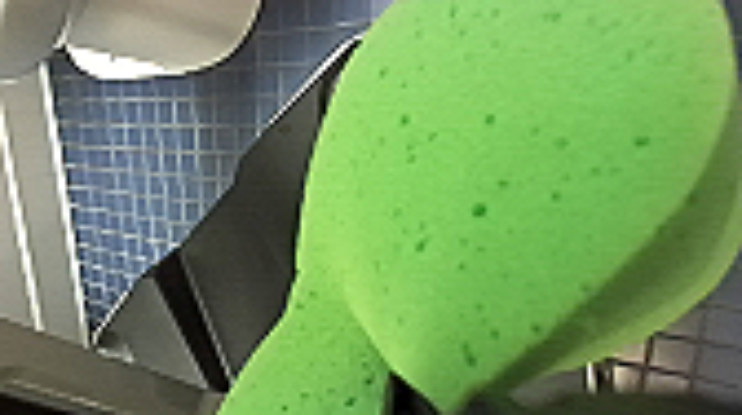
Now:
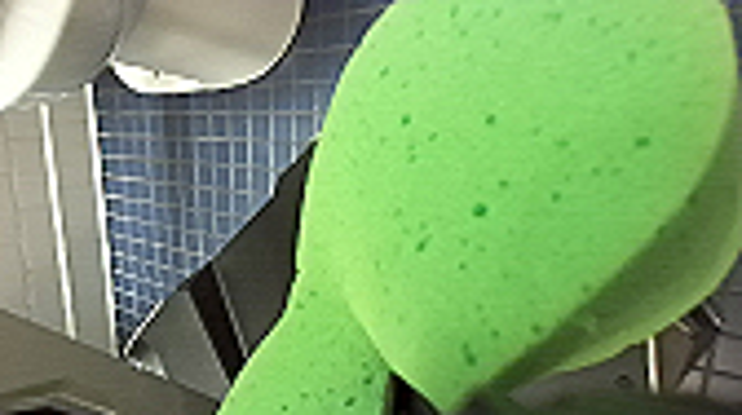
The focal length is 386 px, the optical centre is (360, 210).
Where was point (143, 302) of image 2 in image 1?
[113, 293]
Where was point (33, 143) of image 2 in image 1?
out of view
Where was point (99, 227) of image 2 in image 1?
[63, 218]
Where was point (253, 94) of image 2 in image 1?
[218, 78]
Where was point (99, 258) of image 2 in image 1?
[64, 250]
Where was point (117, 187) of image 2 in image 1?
[79, 178]
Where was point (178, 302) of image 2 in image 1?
[144, 289]
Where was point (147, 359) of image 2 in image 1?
[117, 348]
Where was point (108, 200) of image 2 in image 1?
[70, 192]
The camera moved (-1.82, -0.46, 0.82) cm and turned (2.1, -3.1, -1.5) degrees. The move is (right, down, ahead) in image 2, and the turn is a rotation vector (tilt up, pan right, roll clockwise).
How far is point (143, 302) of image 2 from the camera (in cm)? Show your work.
Same point in image 1: (113, 293)
Lens distortion: small
Without the rotation = (113, 293) rotated by (-2.1, 3.1, 1.5) degrees = (137, 299)
Parallax in x = 137 - 143 = -6 px, too small to triangulate
Depth ≈ 101.1 cm
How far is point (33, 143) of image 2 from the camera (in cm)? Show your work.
Same point in image 1: out of view, so can't triangulate
Depth ≈ 89.7 cm
